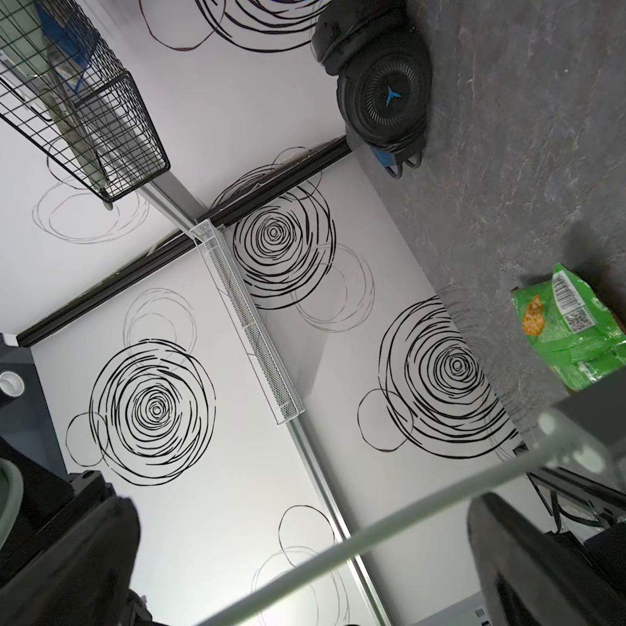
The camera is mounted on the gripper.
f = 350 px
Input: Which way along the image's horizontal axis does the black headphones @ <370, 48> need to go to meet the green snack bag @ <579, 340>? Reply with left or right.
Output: Right.
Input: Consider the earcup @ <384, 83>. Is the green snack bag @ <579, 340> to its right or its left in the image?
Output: Right.
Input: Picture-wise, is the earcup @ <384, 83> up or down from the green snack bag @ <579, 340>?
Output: Up.
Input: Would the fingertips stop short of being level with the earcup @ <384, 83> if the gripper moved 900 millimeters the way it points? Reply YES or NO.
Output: NO.
